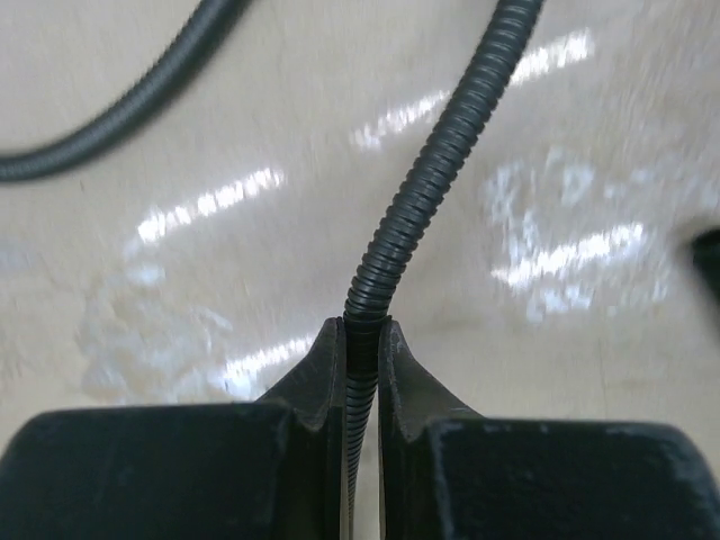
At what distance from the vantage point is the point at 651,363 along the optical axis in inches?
8.06

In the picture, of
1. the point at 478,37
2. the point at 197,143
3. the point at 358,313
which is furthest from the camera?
the point at 197,143

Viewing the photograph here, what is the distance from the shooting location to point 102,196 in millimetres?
209

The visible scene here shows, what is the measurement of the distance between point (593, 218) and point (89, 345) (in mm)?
256

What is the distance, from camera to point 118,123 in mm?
193

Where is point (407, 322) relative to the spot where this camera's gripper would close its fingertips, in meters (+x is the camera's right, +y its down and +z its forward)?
(0.020, 0.004, 0.061)

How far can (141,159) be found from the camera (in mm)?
202

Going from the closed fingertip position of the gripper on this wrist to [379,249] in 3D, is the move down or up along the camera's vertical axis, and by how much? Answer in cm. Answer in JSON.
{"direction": "up", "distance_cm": 2.6}

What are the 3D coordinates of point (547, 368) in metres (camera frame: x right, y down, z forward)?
(0.085, 0.044, 0.210)

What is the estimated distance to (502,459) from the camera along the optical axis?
3.2 cm

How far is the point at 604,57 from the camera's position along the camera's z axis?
0.174 meters

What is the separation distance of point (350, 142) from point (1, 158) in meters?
0.166

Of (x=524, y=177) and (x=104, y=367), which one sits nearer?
(x=524, y=177)

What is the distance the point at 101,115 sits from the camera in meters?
0.194

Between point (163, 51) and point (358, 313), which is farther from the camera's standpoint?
point (163, 51)

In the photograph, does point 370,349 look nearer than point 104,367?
Yes

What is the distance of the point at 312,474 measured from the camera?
0.049 m

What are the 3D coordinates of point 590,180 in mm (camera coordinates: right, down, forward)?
(94, -41, 186)

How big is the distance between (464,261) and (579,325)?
62 millimetres

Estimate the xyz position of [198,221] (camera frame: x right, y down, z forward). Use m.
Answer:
(-0.080, -0.026, 0.207)

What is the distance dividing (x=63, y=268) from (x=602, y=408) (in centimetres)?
27.6

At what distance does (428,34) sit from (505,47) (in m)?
0.072

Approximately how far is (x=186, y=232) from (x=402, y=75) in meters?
0.121

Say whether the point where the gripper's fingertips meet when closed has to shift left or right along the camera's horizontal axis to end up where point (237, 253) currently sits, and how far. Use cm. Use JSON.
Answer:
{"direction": "left", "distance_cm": 6.1}

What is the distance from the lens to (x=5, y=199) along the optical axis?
21.4cm

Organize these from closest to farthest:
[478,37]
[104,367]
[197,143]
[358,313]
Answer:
[358,313] < [478,37] < [197,143] < [104,367]

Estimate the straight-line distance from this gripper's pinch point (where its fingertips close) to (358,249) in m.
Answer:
0.063
